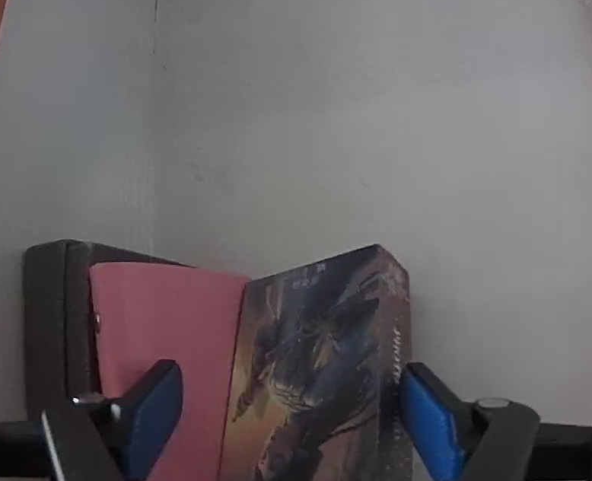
What distance is the pink book at x=164, y=336 from the camera at (inches)? No need to be exact. Leave out the unit.
6

What's the 3D distance the black case at x=54, y=306 to the pink book at x=164, y=336 (inches)? No need to be exact. Leave out the unit.
2

Camera-to-black case at x=54, y=306 range (inches)? No need to be exact. Leave out the unit.
7

Tell me: the point at x=262, y=167 or the dark picture box at x=324, y=374, which is nearer the camera?
dark picture box at x=324, y=374

Relative to the camera, is the point at x=291, y=422 farther off than the point at x=426, y=161?
no

How far does the camera sit from the point at x=539, y=119 (inches)? No need to be exact. Leave out the unit.
8

